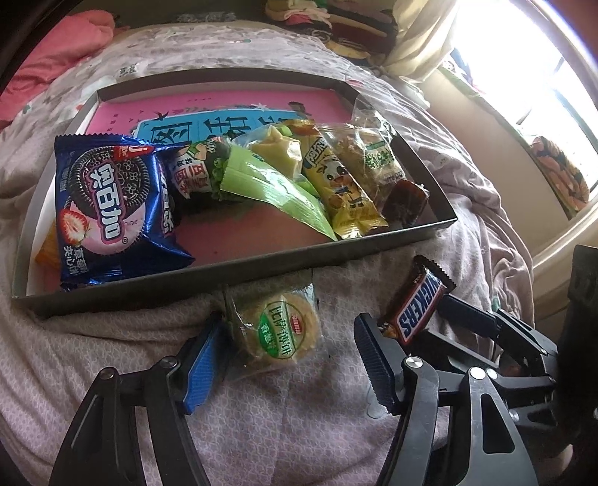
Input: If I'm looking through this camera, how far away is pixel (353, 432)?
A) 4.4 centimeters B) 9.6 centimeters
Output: B) 9.6 centimeters
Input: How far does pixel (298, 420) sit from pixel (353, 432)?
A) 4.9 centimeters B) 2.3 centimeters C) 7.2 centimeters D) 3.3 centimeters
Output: D) 3.3 centimeters
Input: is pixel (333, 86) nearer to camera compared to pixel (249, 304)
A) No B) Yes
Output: A) No
